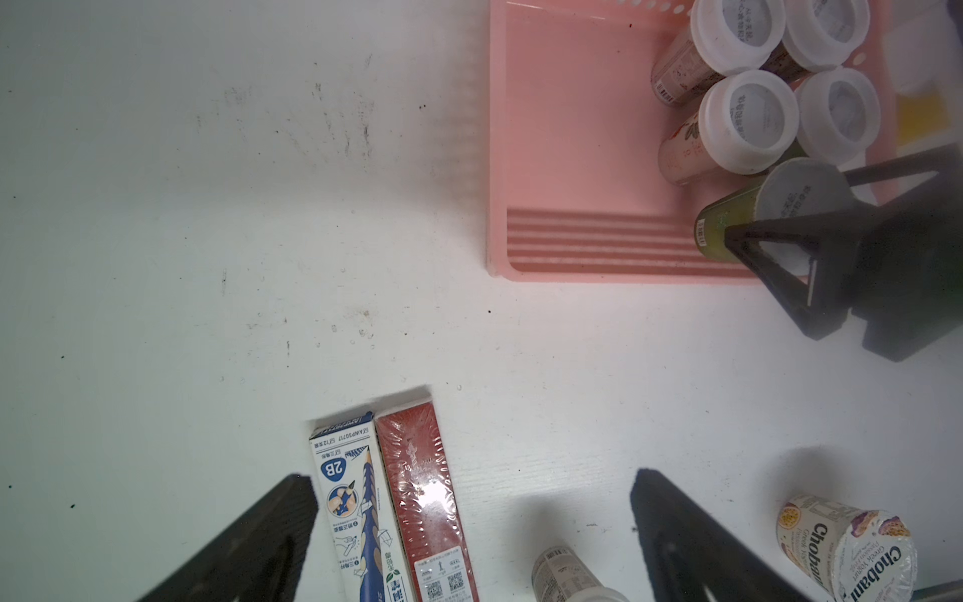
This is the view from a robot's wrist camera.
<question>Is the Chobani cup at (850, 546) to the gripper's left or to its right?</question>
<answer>right</answer>
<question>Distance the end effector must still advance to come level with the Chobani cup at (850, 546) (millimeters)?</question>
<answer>104</answer>
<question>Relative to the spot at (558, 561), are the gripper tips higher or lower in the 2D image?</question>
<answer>Higher.</answer>
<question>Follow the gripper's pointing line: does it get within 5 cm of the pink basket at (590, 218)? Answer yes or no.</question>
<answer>No.</answer>
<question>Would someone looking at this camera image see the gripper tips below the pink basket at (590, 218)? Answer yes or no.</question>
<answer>Yes.</answer>
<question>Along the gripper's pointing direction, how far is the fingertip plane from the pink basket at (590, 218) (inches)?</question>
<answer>9.8</answer>
